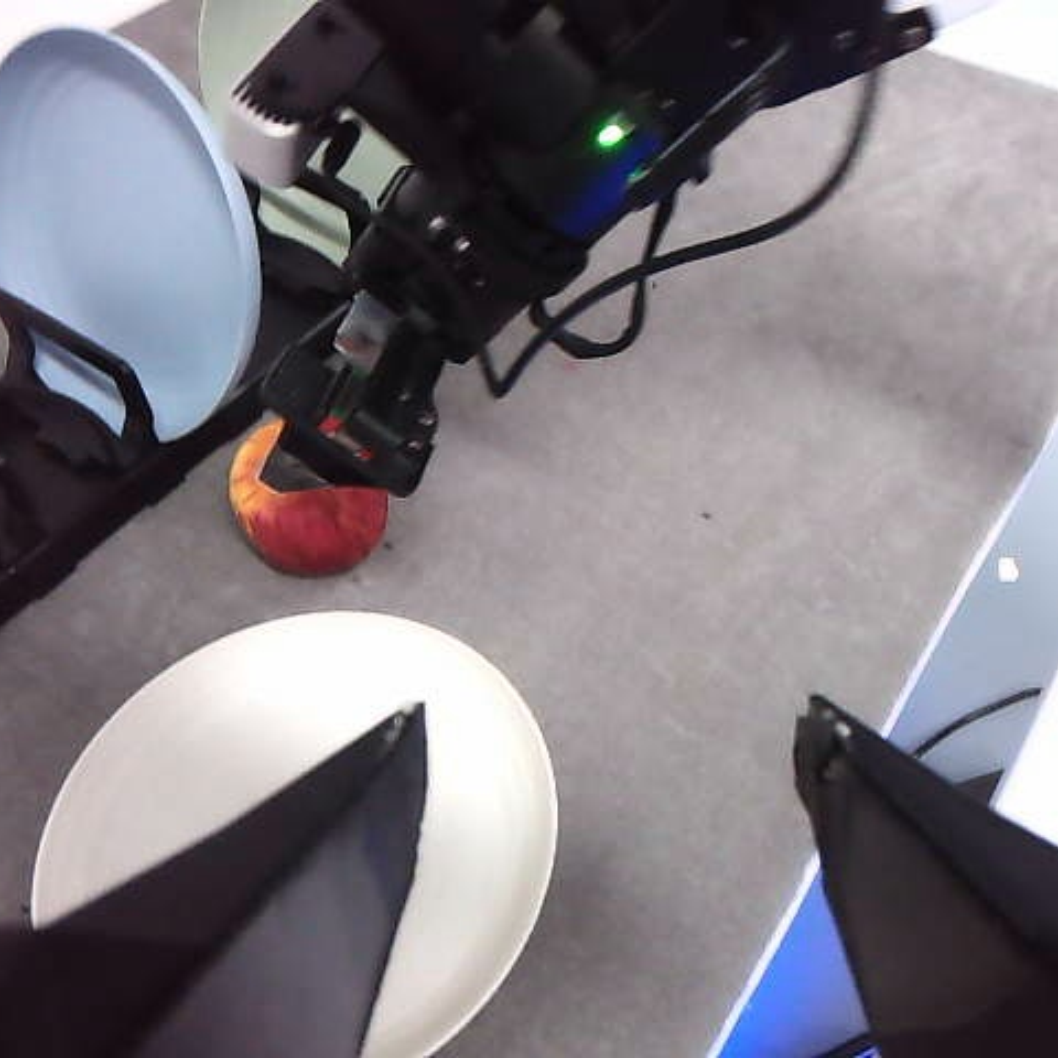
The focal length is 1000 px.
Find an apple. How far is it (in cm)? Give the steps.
Position in the image: (322, 530)
Endpoints: (231, 464), (367, 554)
Size in pixels = sqrt((367 - 231)^2 + (554 - 464)^2) = 163 px
Actual size ≈ 7.5 cm
Distance from the camera = focal length * actual size / size in pixels = 1000 * 7.5 / 163 = 46.0 cm
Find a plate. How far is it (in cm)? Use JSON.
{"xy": [111, 214], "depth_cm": 50.5}
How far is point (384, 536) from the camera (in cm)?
51.7
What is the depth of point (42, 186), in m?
0.51
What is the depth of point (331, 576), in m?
0.50
